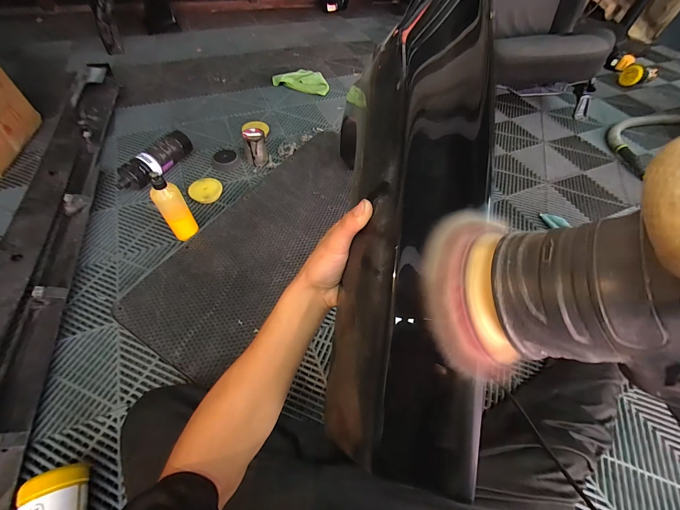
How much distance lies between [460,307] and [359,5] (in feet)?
8.382

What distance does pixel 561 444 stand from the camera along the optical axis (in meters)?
0.481

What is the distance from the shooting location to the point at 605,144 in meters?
1.189

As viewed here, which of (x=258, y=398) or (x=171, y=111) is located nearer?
(x=258, y=398)

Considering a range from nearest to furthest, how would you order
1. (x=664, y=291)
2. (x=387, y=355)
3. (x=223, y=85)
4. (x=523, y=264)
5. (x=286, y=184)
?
(x=664, y=291) → (x=523, y=264) → (x=387, y=355) → (x=286, y=184) → (x=223, y=85)

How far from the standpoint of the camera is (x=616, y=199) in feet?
3.377

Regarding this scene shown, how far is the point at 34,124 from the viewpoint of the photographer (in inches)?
44.36

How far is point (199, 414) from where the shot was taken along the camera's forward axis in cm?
31.7

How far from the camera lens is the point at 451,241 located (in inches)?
7.32

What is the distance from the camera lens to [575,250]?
140mm

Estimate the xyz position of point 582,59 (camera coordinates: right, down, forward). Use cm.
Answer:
(91.0, -73.4, 109.4)

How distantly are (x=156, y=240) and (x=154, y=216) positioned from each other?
0.321ft

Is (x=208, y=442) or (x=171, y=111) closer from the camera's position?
(x=208, y=442)

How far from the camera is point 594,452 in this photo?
0.508m

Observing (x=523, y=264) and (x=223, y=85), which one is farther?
(x=223, y=85)

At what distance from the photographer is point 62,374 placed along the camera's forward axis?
2.027 ft

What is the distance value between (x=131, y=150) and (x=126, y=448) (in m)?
1.015

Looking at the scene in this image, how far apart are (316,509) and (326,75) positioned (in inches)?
61.99

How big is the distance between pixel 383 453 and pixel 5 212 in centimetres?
142.6

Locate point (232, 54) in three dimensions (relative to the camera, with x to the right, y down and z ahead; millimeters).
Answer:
(-548, -1021, 1485)

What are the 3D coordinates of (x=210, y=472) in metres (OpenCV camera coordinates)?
(-0.126, 0.212, 0.284)

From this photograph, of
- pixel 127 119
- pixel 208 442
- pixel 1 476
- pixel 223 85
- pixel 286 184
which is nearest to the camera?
pixel 208 442

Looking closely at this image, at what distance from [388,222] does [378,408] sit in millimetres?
149
